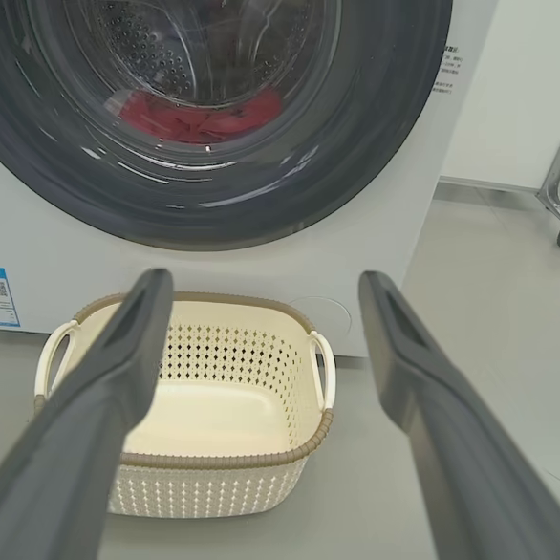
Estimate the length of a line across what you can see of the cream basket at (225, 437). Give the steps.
Real size ≈ 25.2 cm
Edge pixels: (198, 517), (273, 302)
Size in pixels = √((273 - 198)² + (517 - 302)²) = 228 px
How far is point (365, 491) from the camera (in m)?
0.56
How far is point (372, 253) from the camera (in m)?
0.59
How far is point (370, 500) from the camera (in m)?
0.56
